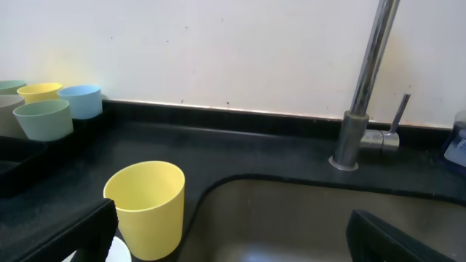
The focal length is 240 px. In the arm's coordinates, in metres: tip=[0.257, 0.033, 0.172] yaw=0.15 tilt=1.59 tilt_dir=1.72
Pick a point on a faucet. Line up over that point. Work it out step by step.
Faucet: pixel (357, 137)
Going straight down, the gripper lands: below the picture
Error right in the picture: about 0.189 m
Error up in the picture: about 0.259 m
Picture right, in the arm's axes = (cos(yaw), sin(yaw)) = (cos(0.15), sin(0.15)) = (0.989, 0.149)
Picture up, in the arm's axes = (-sin(yaw), cos(yaw)) = (-0.149, 0.989)
Move = error right * picture right + error up * picture up = 0.189 * (0.989, 0.149) + 0.259 * (-0.149, 0.989) = (0.148, 0.284) m
Target = tip + move = (0.257, 0.033) + (0.148, 0.284) = (0.405, 0.317) m
Length of the move = sqrt(0.148^2 + 0.284^2) = 0.320 m
Lined up before moving (within 0.02 m)? 0.320 >= 0.02, so no
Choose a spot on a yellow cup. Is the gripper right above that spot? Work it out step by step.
Yellow cup: pixel (144, 188)
Going straight down, the gripper lands: below the picture
Error right in the picture: about -0.103 m
Error up in the picture: about 0.137 m
Picture right, in the arm's axes = (cos(yaw), sin(yaw)) = (cos(0.15), sin(0.15)) = (0.989, 0.149)
Picture up, in the arm's axes = (-sin(yaw), cos(yaw)) = (-0.149, 0.989)
Move = error right * picture right + error up * picture up = -0.103 * (0.989, 0.149) + 0.137 * (-0.149, 0.989) = (-0.122, 0.120) m
Target = tip + move = (0.257, 0.033) + (-0.122, 0.120) = (0.135, 0.153) m
Length of the move = sqrt((-0.122)^2 + 0.120^2) = 0.171 m
Lined up (within 0.02 m)? 0.171 >= 0.02, so no
